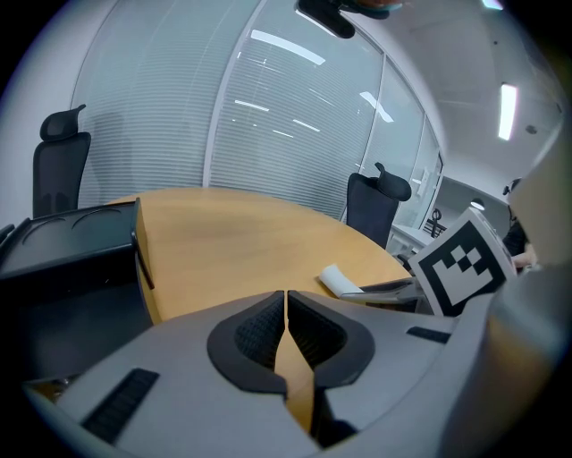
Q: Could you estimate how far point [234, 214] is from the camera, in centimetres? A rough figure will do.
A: 41 centimetres.
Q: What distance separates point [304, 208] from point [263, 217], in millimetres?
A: 305 millimetres.
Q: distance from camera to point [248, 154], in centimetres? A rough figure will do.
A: 68 centimetres.
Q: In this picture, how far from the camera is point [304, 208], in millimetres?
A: 683 millimetres.
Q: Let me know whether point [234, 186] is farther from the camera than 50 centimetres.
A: Yes.
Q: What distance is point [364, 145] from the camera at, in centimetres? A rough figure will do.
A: 91 centimetres.
